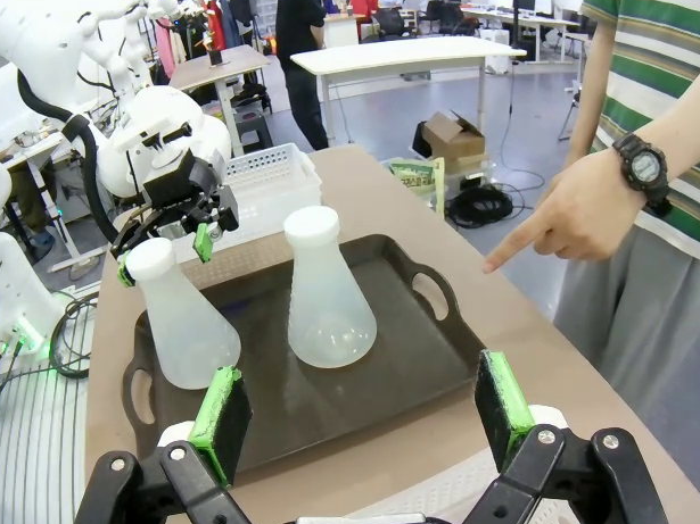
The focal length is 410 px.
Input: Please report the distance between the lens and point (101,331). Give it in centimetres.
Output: approximately 54.9 centimetres
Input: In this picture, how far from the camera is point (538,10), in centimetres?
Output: approximately 583.8 centimetres
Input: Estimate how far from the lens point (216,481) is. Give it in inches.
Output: approximately 3.2 inches
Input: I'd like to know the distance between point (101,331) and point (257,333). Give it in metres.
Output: approximately 0.267 metres
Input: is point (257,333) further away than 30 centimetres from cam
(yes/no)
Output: yes
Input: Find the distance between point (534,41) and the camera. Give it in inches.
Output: approximately 212.0 inches
